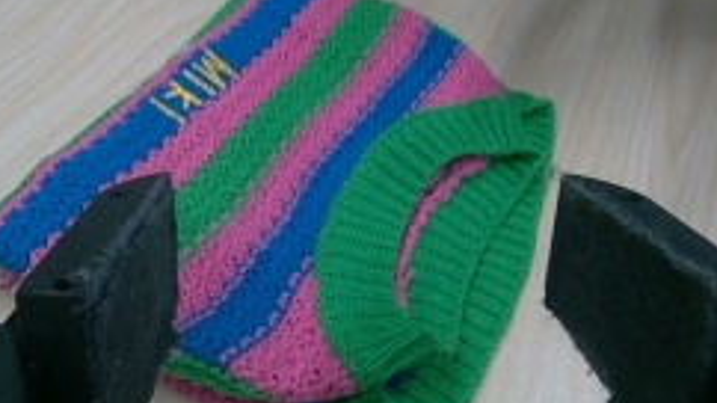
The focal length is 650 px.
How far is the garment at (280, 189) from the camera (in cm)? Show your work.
True size ≈ 13.3 cm
Endpoints: (127, 97), (505, 326)
Size in pixels = √((505 − 127)² + (326 − 97)²) = 442 px
Distance from the camera = focal length × true size ÷ size in pixels = 650 × 13.3 ÷ 442 = 19.6 cm
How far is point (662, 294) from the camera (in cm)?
7.7
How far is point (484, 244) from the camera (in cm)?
19.8
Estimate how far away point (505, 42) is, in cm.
27.5
